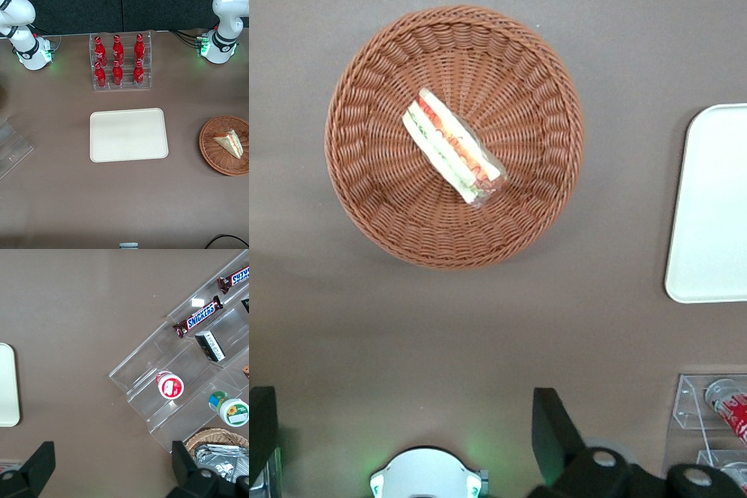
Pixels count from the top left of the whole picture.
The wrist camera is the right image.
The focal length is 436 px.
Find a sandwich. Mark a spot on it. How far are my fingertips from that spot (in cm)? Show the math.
Where the fingertips would meet: at (408, 394), depth ≈ 16.3 cm
Sandwich: at (451, 148), depth ≈ 44.9 cm
Forward = object depth - fingertip depth = 44.9 - 16.3 = 28.6 cm
Right of the fingertips ≈ 2.3 cm
Down from the fingertips ≈ -16.2 cm
Straight-line distance = sqrt(forward^2 + right^2 + down^2) = sqrt(28.6^2 + 2.3^2 + (-16.2)^2) = 32.9 cm
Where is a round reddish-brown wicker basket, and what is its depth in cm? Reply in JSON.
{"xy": [382, 204], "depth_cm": 56.0}
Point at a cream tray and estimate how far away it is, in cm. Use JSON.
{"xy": [740, 204], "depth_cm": 56.7}
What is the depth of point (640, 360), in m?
0.656
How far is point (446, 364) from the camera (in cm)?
66.5
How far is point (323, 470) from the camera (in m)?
0.747
